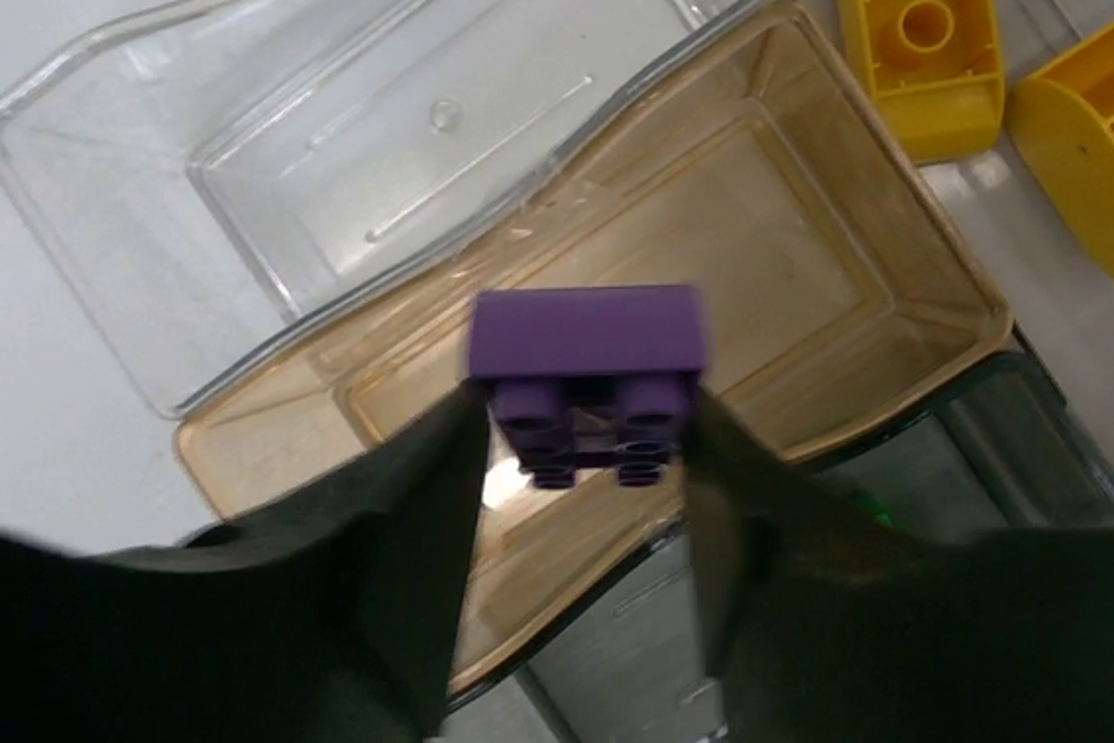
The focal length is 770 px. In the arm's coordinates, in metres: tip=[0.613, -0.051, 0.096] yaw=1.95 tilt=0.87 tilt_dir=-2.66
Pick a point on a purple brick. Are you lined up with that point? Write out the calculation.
Purple brick: pixel (588, 335)
Spot straight below the gripper: (582, 400)
Gap right in the picture ≈ 0.006 m
Gap up in the picture ≈ 0.014 m
Picture right, in the arm's axes = (cos(yaw), sin(yaw)) = (cos(1.95), sin(1.95)) = (-0.370, 0.929)
Picture up, in the arm's axes = (-sin(yaw), cos(yaw)) = (-0.929, -0.370)
Move = gap right · picture right + gap up · picture up = 0.006 · (-0.370, 0.929) + 0.014 · (-0.929, -0.370) = (-0.015, 0.000) m
Goal = tip + move = (0.613, -0.051) + (-0.015, 0.000) = (0.598, -0.051) m
Distance to move = √((-0.015)² + 0.000²) = 0.015 m
Lined up (within 0.02 m)? 0.015 < 0.02, so yes
